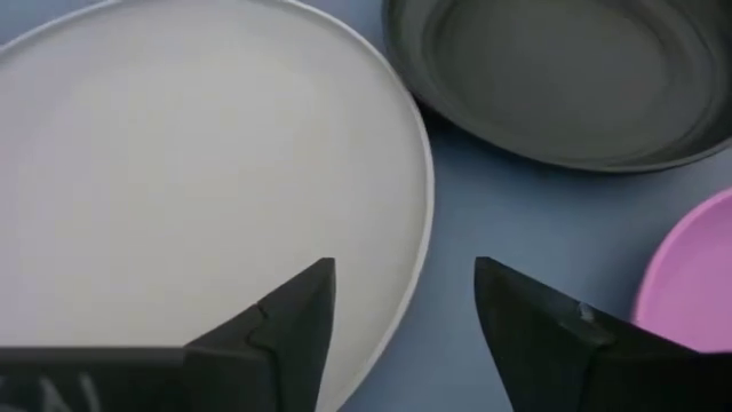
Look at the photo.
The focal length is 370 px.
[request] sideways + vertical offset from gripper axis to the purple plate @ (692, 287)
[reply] 12.0 cm right, then 2.6 cm down
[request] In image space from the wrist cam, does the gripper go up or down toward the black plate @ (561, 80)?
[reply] up
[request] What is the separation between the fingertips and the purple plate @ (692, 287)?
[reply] 12.6 cm
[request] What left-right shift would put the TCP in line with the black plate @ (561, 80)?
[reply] 9.2 cm right
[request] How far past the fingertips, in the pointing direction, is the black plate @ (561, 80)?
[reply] 11.1 cm
